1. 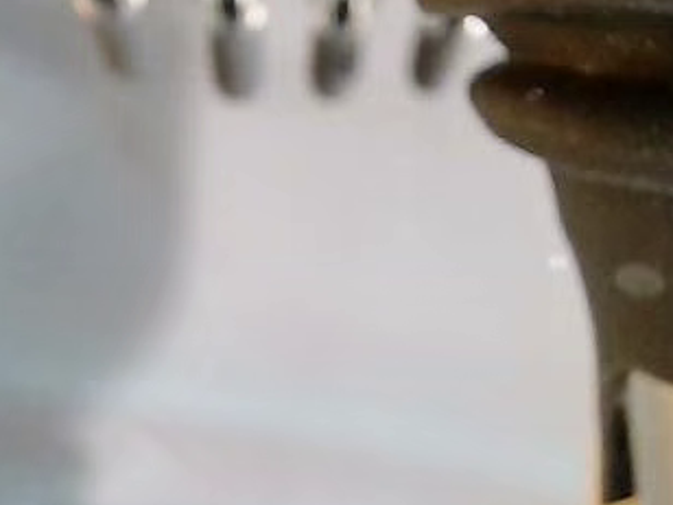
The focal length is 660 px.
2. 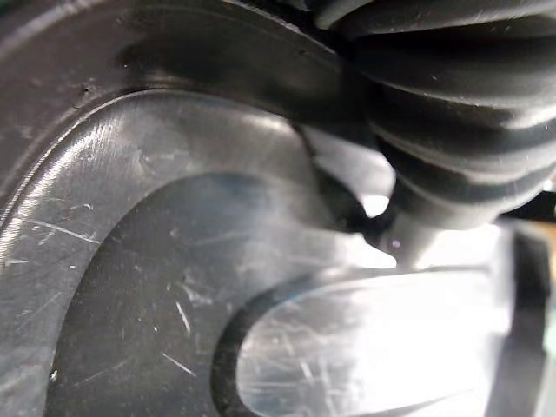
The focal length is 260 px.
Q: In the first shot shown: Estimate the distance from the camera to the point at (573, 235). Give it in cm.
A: ~8.0 cm
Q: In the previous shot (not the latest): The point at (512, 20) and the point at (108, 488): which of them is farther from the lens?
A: the point at (108, 488)
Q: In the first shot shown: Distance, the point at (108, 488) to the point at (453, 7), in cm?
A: ~69.8 cm
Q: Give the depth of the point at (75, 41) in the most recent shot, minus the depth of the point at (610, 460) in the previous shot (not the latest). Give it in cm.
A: -2.8 cm
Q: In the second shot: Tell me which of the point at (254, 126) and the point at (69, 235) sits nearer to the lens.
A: the point at (69, 235)
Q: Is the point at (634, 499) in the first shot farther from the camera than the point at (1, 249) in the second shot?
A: yes
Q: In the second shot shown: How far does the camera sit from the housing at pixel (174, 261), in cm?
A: ~8.6 cm
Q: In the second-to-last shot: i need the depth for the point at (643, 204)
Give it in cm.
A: ~7.0 cm
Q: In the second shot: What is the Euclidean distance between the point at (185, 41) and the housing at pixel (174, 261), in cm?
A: ~6.5 cm
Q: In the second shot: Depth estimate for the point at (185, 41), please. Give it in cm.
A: ~7.3 cm
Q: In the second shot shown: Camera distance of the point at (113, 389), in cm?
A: ~8.7 cm
